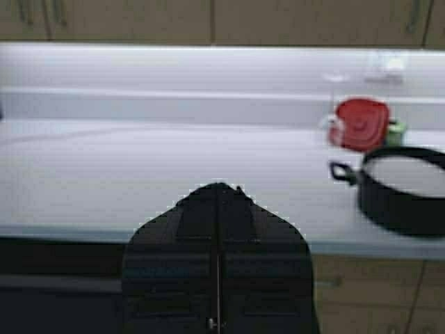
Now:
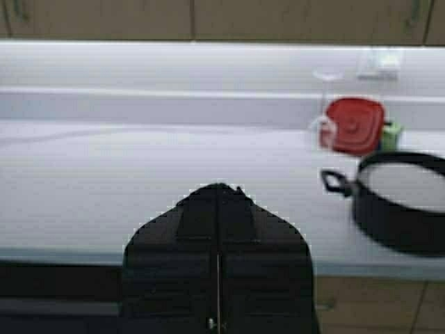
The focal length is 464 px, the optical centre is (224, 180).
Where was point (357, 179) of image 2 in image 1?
[363, 170]
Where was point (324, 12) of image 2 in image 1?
[332, 18]
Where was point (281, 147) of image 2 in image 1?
[292, 144]
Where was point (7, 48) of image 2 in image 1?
[41, 52]
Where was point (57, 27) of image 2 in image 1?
[92, 32]
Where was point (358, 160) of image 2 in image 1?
[363, 154]
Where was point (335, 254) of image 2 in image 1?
[341, 236]
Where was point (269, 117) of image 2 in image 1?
[281, 116]
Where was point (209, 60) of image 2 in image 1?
[226, 64]
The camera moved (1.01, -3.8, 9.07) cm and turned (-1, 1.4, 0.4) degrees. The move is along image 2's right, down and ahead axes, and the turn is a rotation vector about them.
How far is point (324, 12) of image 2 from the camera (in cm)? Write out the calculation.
Match in image 1: (332, 18)
Lens distortion: small
Without the rotation = (332, 18) rotated by (1, -1.4, -0.4) degrees = (320, 9)
Shift in x = 320 - 324 = -4 px, too small to triangulate
Estimated depth ≈ 88.2 cm
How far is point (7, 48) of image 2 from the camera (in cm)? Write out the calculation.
Match in image 1: (41, 52)
Lens distortion: small
Without the rotation = (41, 52) rotated by (1, -1.4, -0.4) degrees = (26, 43)
Shift in x = 26 - 7 = 19 px
Pixels from centre = 26 - 224 = -198 px
Depth = (focal length * move right - pixels from centre * move ahead) / shift = (464 * 1.01 - (-198) * 9.07) / 19 = (468.64 - (-1795.86)) / 19 = 2264.5 / 19 = 119.2 cm
